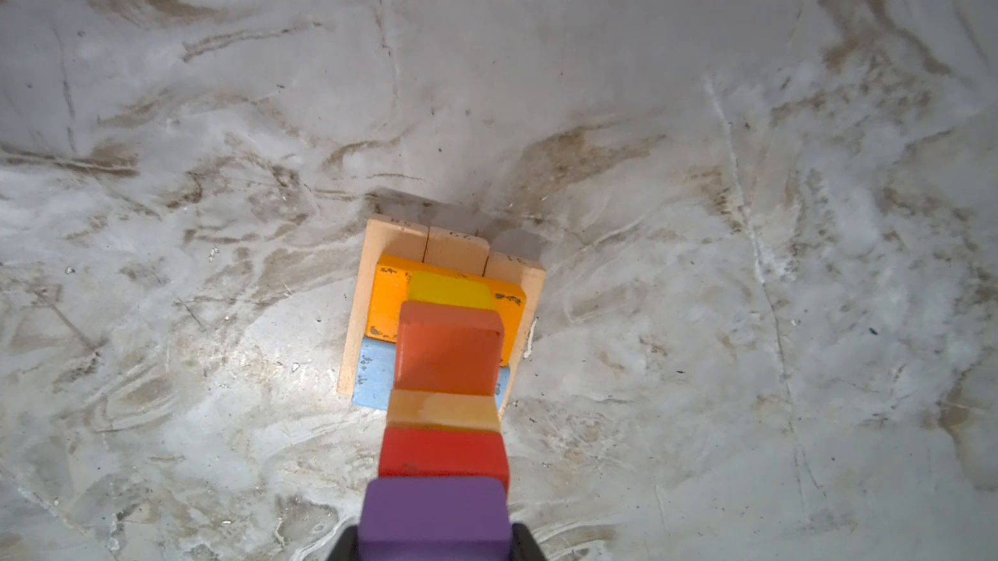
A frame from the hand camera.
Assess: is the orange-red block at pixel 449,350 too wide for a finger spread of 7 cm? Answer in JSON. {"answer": false}
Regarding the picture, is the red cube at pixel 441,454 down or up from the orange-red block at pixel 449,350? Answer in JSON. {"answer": "down"}
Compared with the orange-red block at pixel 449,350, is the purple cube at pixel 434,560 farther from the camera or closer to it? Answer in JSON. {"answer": "closer"}
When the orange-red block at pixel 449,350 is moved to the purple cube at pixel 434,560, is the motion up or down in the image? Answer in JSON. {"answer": "down"}
